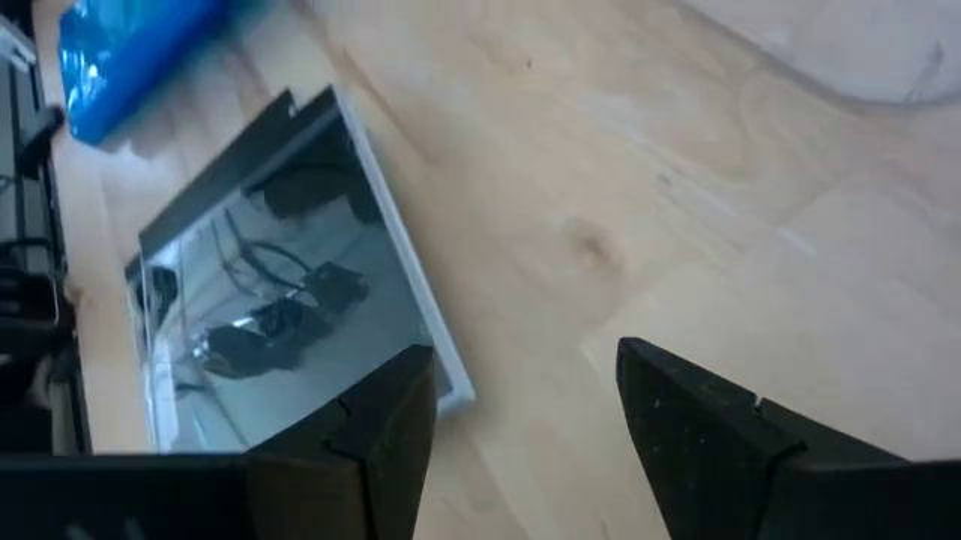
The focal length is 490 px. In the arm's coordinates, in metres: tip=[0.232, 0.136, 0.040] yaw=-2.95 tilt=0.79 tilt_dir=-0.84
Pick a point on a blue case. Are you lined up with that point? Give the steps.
Blue case: pixel (128, 38)
Spot straight below the gripper: (595, 376)
Offset right in the picture ≈ -0.259 m
Offset up in the picture ≈ 0.207 m
Picture right, in the arm's axes = (cos(yaw), sin(yaw)) = (cos(-2.95), sin(-2.95)) = (-0.982, -0.190)
Picture up, in the arm's axes = (-sin(yaw), cos(yaw)) = (0.190, -0.982)
Move = offset right × picture right + offset up × picture up = -0.259 × (-0.982, -0.190) + 0.207 × (0.190, -0.982) = (0.294, -0.154) m
Goal = tip + move = (0.232, 0.136) + (0.294, -0.154) = (0.526, -0.018) m
Length of the move = √(0.294² + (-0.154)²) = 0.332 m
Lined up (within 0.02 m)? 0.332 ≥ 0.02, so no
